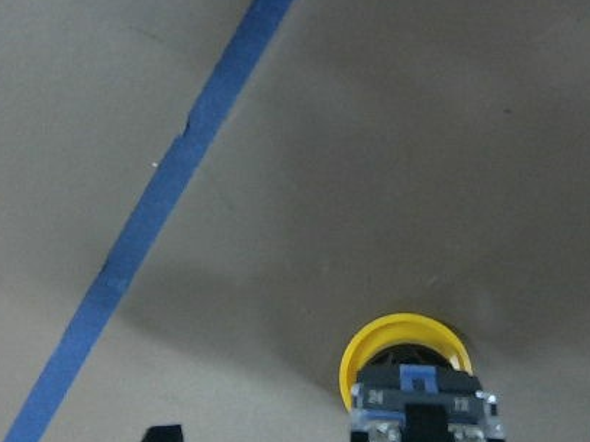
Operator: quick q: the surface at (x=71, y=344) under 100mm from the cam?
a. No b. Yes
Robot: a
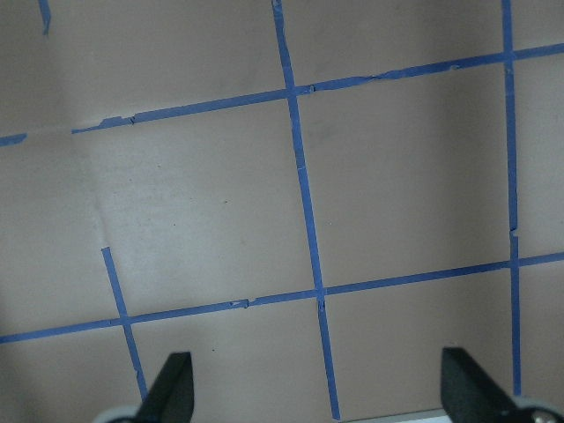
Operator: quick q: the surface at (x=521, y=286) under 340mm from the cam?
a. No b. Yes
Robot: a
